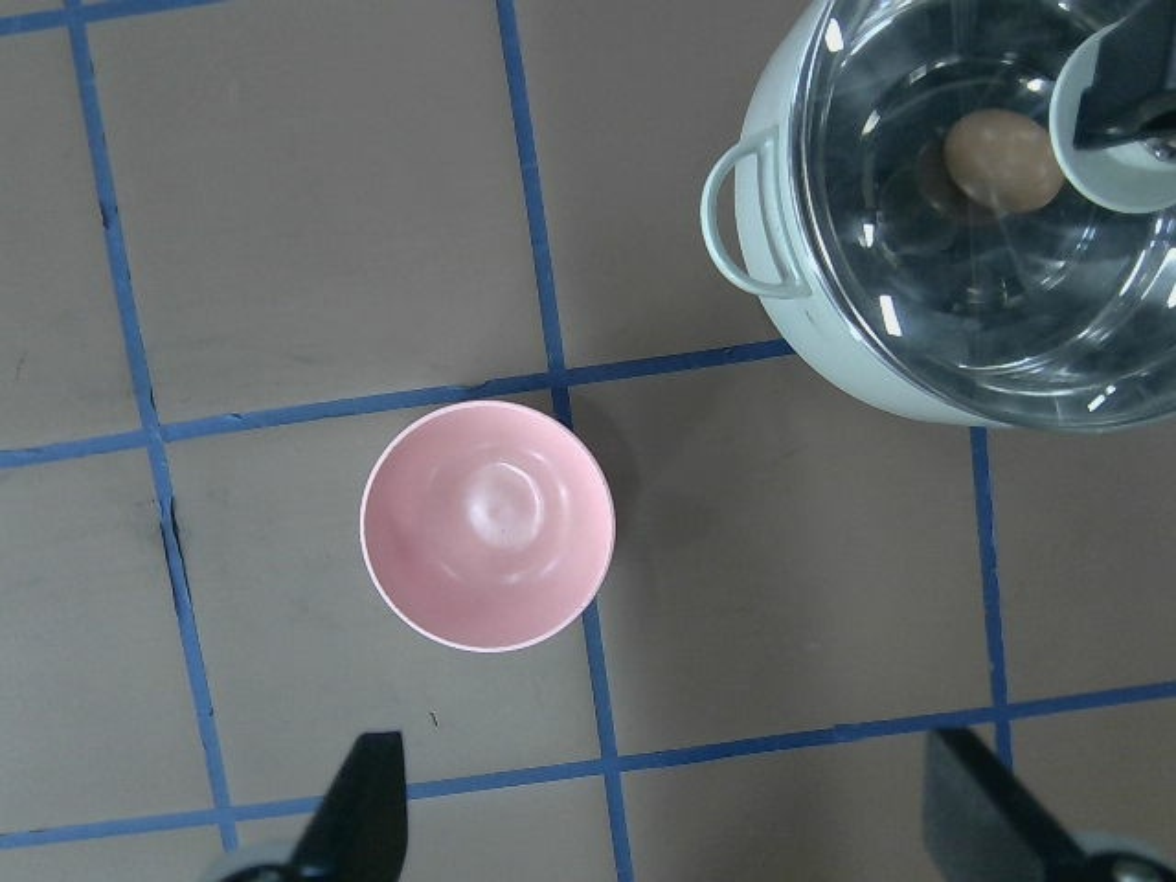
The distance separating the egg at (998, 155) and the lid at (1015, 294) is roughly 0.070 m.
The real-world width of the pink bowl at (487, 528) is close to 0.135 m.
Of the egg at (998, 155) and the pink bowl at (487, 528), the lower depth value goes to the egg.
